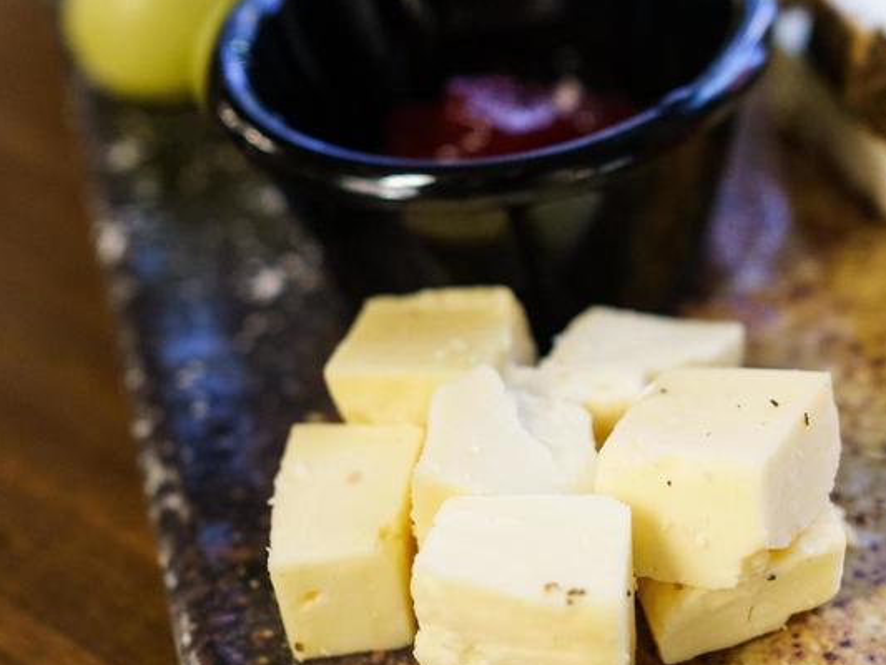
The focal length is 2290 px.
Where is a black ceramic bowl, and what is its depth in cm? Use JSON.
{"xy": [504, 24], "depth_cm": 27.9}
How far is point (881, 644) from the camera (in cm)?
21.7
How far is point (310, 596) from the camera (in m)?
0.218
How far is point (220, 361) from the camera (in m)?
0.263
